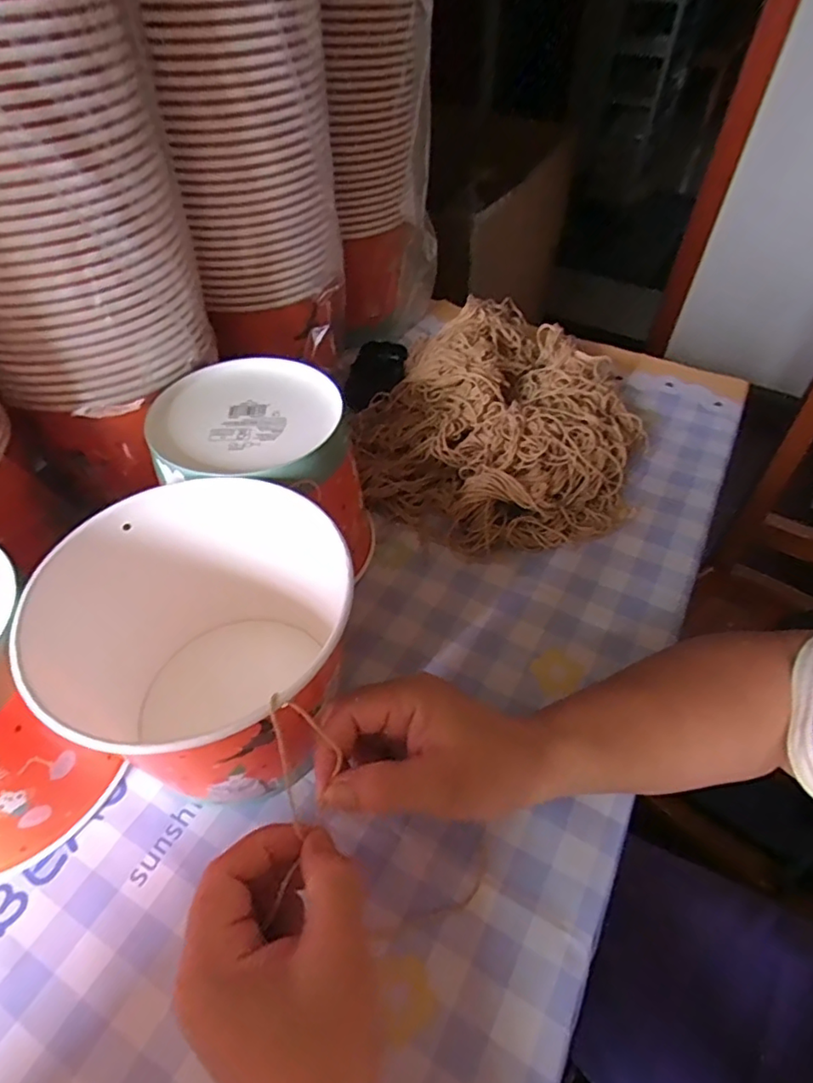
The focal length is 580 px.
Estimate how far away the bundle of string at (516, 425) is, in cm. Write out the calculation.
Endpoints: (351, 433), (646, 433)
True size ≈ 28.2 cm
Size in pixels = 646 - 351 = 295 px
Depth = focal length · true size / size in pixels = 580 · 28.2 / 295 = 55.4 cm
